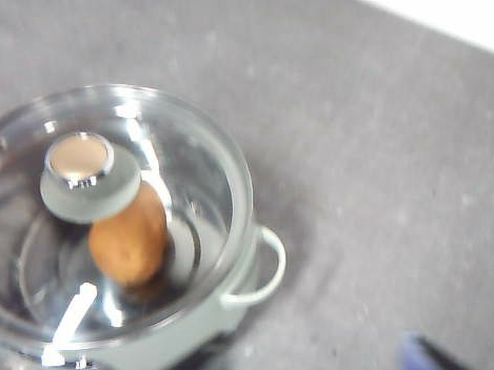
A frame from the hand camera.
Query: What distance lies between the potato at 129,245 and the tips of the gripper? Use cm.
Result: Around 31.5 cm.
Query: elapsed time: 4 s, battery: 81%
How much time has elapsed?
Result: 4 seconds
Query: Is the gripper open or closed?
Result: I can't tell, because the gripper's jaws aren't clearly visible.
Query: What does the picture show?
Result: A pale pot with a glass lid and a side handle sits on a grey surface, with an orange-brown, potato-like object inside.
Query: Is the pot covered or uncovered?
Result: Covered with a glass lid
